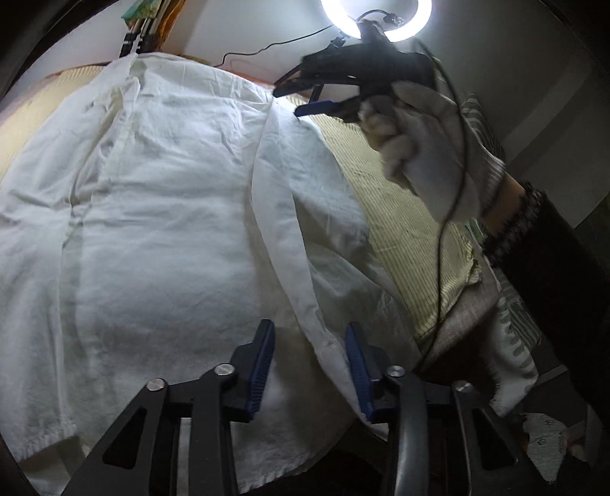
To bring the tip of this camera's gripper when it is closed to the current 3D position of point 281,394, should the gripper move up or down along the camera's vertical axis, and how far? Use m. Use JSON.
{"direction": "down", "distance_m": 0.035}

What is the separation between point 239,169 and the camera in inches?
7.42

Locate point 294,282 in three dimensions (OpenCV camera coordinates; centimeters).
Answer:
(-0.8, 1.2, 14.0)

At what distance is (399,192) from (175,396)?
0.43m

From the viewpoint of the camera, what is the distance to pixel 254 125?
0.759ft

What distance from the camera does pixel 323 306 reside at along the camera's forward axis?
0.471 ft

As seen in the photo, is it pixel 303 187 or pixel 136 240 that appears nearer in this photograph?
pixel 136 240

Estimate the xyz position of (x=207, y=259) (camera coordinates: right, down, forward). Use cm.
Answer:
(-5.9, -0.2, 13.0)

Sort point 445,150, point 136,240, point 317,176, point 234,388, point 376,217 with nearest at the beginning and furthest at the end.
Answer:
point 234,388, point 136,240, point 445,150, point 317,176, point 376,217

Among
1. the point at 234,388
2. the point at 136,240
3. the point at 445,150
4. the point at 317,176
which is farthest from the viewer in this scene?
the point at 317,176

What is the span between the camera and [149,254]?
0.362 feet

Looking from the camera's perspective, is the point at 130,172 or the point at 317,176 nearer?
the point at 130,172

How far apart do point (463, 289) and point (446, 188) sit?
25.5cm

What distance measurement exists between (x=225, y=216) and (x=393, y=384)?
14.3 centimetres

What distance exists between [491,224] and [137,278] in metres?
0.26

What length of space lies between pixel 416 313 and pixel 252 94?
371mm

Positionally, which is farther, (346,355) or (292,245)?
(292,245)

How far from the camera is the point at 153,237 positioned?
118mm

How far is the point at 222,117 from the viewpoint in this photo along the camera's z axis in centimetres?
22.2

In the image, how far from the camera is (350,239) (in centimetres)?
18.7

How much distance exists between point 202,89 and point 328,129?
241mm

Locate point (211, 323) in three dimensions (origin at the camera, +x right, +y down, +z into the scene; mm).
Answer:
(-49, 31, 111)

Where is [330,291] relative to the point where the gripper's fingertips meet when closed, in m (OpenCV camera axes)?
(0.015, -0.017, 0.020)

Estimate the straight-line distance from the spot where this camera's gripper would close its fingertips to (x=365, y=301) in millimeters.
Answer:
53

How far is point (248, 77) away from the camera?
406 millimetres

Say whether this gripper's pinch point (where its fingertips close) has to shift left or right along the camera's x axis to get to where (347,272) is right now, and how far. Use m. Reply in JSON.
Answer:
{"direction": "right", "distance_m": 0.029}

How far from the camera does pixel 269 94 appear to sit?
0.31m
